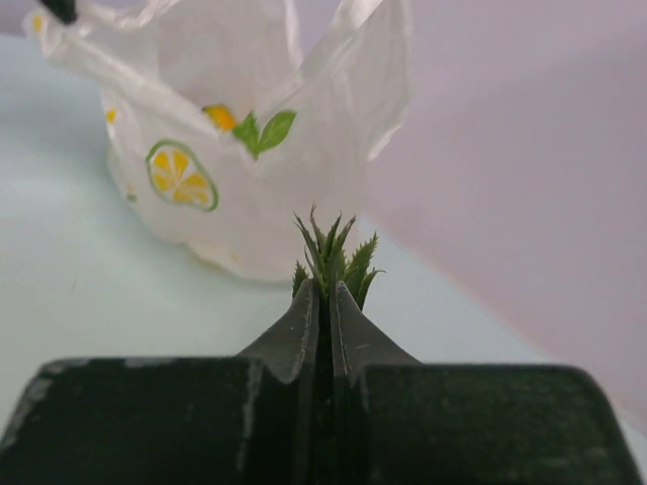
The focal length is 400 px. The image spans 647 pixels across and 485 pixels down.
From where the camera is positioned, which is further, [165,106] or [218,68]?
[218,68]

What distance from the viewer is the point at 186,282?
0.39 metres

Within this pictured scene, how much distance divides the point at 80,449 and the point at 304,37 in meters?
0.73

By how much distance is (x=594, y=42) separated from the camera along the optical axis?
473mm

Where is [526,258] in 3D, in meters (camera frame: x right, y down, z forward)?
(0.299, 0.025, 0.576)

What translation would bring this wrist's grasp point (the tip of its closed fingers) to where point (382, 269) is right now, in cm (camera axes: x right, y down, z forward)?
(8.7, 2.3, 41.6)

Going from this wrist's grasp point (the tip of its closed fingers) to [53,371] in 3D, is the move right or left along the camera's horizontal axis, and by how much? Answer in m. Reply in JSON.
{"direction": "left", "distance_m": 0.023}

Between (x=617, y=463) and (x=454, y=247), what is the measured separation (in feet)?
2.05

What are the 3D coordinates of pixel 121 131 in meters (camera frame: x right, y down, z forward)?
(-0.149, -0.081, 0.296)

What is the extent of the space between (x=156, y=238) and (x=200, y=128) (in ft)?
0.63

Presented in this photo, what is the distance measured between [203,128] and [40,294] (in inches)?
7.50

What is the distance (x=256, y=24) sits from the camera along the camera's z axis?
40.2 cm

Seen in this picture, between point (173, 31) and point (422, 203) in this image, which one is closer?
point (173, 31)

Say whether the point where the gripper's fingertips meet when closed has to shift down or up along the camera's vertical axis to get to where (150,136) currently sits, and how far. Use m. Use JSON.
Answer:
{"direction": "up", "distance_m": 0.091}

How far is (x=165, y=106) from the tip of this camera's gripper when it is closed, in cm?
18.6

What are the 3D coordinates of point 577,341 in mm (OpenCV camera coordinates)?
(373, 146, 568)

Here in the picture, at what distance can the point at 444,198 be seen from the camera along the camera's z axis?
2.022ft

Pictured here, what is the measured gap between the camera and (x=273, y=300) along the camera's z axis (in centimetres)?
41.7

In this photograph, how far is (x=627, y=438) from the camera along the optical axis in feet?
1.72

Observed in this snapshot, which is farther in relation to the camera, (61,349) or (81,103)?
(81,103)

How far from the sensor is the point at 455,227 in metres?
0.62

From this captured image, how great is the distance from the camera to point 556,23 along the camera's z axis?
0.49 m

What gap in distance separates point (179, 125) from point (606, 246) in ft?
1.79

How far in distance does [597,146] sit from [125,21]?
55.1 centimetres

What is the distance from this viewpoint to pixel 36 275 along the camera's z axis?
32.1 centimetres

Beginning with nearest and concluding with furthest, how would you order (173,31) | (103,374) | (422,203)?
(103,374)
(173,31)
(422,203)

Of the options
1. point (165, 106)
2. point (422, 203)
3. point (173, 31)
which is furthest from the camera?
point (422, 203)
